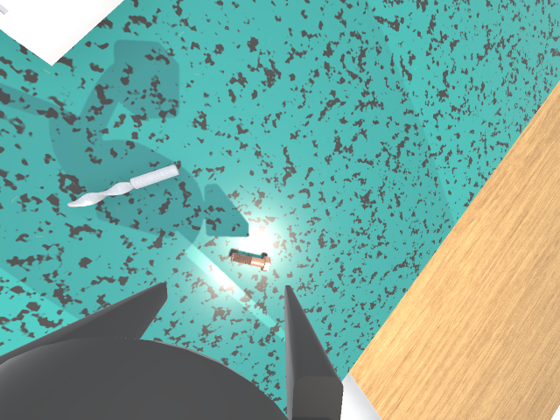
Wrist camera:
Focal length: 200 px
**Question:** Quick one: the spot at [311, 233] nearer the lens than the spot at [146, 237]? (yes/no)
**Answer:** No.

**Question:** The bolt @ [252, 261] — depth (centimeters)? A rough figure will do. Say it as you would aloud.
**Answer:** Eighteen centimetres.

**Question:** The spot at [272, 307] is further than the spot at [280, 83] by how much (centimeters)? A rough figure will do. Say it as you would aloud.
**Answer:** Three centimetres.

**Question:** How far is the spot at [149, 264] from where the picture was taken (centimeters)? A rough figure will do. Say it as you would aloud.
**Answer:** Seventeen centimetres.

